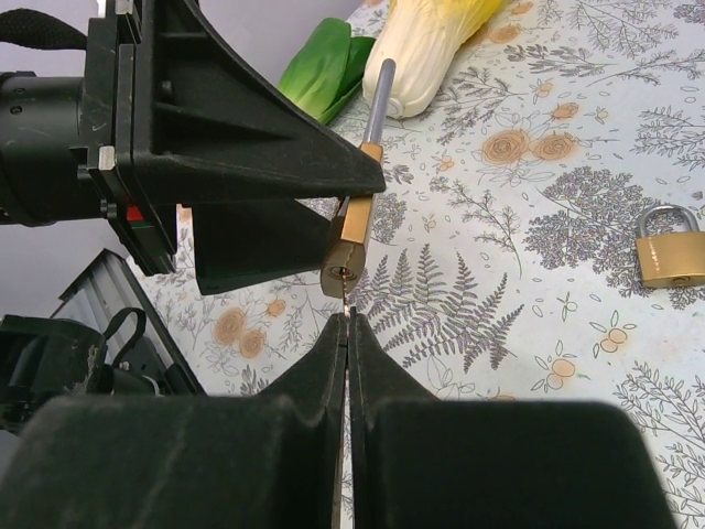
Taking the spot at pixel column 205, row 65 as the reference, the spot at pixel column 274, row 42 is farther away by 0.475 m.
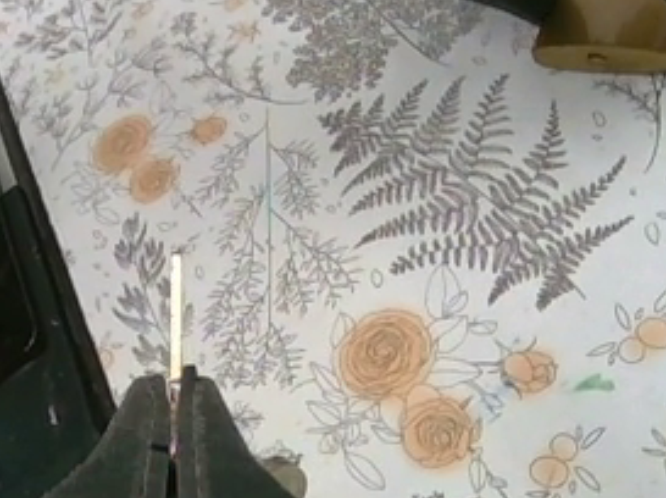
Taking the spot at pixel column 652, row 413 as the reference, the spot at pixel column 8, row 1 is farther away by 0.324 m.
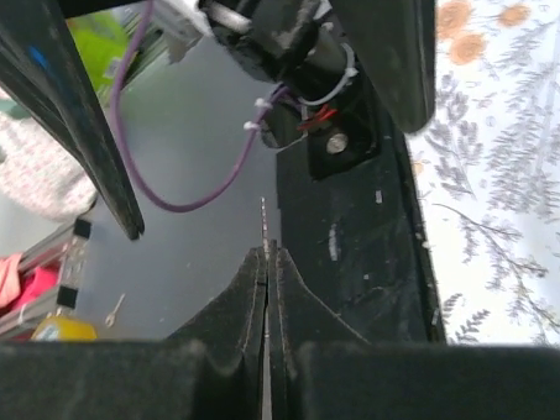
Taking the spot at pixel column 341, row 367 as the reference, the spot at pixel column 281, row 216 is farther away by 0.413 m.
